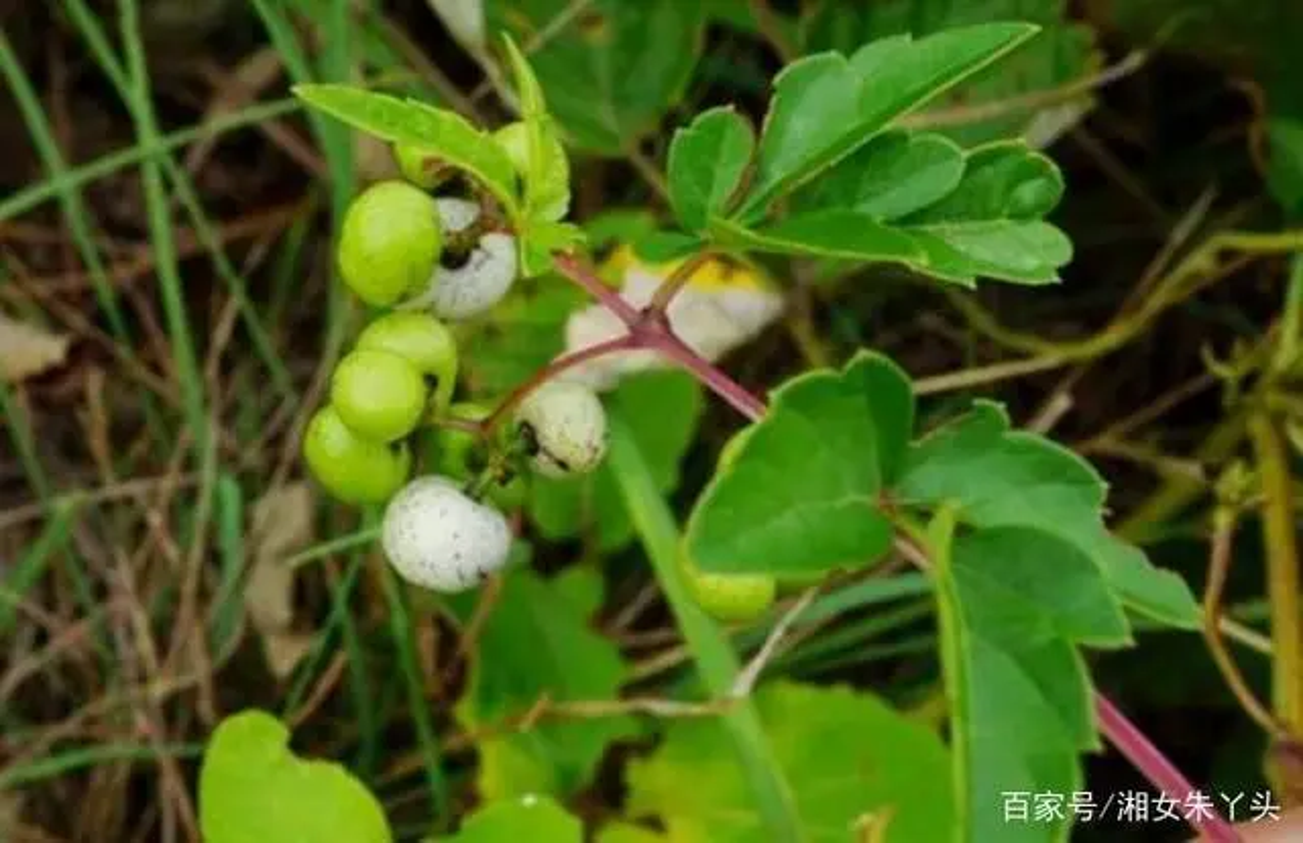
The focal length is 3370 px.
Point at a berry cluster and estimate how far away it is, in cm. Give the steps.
Position in the image: (422, 375)
Opposite edges: (406, 147), (459, 587)
Size in the image = √((459 − 406)² + (587 − 147)²) = 443 px
Actual size ≈ 2.7 cm
Depth = focal length × actual size ÷ size in the image = 3370 × 2.7 ÷ 443 = 20.5 cm
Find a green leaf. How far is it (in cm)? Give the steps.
Position in the image: (862, 98)
Opposite edges: (740, 212), (1029, 25)
Size in the image = √((1029 − 740)² + (212 − 25)²) = 344 px
Actual size ≈ 2.0 cm
Depth = focal length × actual size ÷ size in the image = 3370 × 2.0 ÷ 344 = 19.6 cm
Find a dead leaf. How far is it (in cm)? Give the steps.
Position in the image: (275, 575)
Opposite edges: (273, 675), (281, 487)
Size in the image = √((281 − 273)² + (675 − 487)²) = 188 px
Actual size ≈ 1.5 cm
Depth = focal length × actual size ÷ size in the image = 3370 × 1.5 ÷ 188 = 26.9 cm
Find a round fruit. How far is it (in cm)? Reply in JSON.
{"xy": [442, 536], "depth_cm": 20.5}
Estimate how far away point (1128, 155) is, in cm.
30.1
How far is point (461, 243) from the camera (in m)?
0.202
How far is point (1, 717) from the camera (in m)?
0.279
